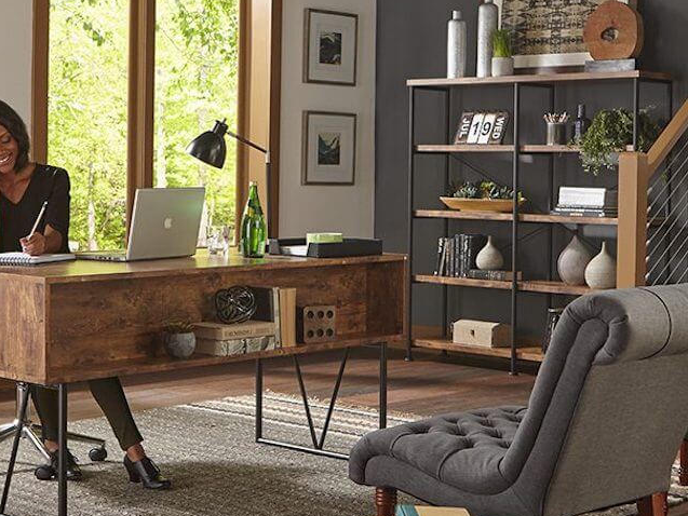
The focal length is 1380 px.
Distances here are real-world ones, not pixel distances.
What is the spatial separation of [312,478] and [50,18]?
3.36 m

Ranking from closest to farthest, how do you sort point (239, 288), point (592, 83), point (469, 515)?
point (469, 515) → point (239, 288) → point (592, 83)

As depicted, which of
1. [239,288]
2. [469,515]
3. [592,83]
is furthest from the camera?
[592,83]

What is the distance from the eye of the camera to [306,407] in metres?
5.71

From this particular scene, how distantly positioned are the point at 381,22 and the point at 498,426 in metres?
5.42

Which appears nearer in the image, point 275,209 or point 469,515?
point 469,515

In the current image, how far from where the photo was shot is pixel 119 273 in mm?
4382

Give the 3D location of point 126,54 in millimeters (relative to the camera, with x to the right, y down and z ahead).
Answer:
(-1241, -1164, 7871)

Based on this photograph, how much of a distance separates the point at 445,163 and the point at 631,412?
203 inches

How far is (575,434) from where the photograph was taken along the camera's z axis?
3545 mm

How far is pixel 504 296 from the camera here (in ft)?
28.1

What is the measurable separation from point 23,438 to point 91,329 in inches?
62.4

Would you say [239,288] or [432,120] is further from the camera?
[432,120]

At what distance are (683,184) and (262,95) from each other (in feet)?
8.49

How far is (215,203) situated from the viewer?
27.8 ft

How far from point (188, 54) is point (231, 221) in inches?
42.6

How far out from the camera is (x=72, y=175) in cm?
767

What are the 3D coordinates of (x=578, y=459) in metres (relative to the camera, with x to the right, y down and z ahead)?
(0.61, 0.52, 3.60)

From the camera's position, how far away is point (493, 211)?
8157 millimetres

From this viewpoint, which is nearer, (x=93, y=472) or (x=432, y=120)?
(x=93, y=472)

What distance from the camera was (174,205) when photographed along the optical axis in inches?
191

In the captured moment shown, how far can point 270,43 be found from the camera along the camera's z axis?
8.49 metres

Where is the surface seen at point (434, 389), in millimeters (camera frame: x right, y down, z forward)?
(489, 708, 7480)
